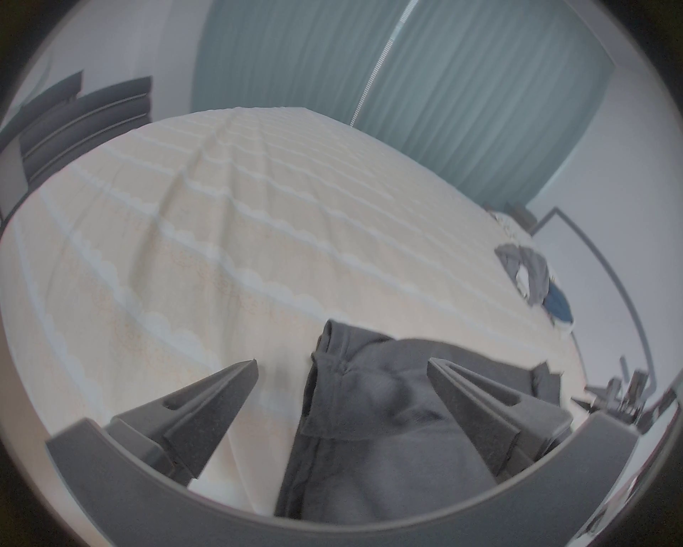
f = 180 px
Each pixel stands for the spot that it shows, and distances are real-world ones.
1. How far from the spot at [337, 344] is the spot at [190, 232]?
6.8 inches.
2. Can you estimate how far the spot at [234, 335] is from the spot at [203, 221]?
4.9 inches.
3. What distance separates the spot at [319, 394] from the spot at [338, 327]?
2.1 inches.
4. When you look at this picture and think about how far things are from the camera, which would you say is nearer, the spot at [234, 335] or the spot at [203, 221]?
The spot at [234, 335].
5. Looking at this photo, what's the depth of the spot at [190, 232]?
5.8 inches.
6. Checking: how far is the spot at [337, 344] from my camera right now?
5.4 inches.
7. When you look at this picture and think about how far things are from the camera, which would you say is nearer, the spot at [319, 394] or the spot at [338, 327]?
The spot at [319, 394].
8. Can you tell how far the spot at [244, 350] is from the camera?
4.5 inches.
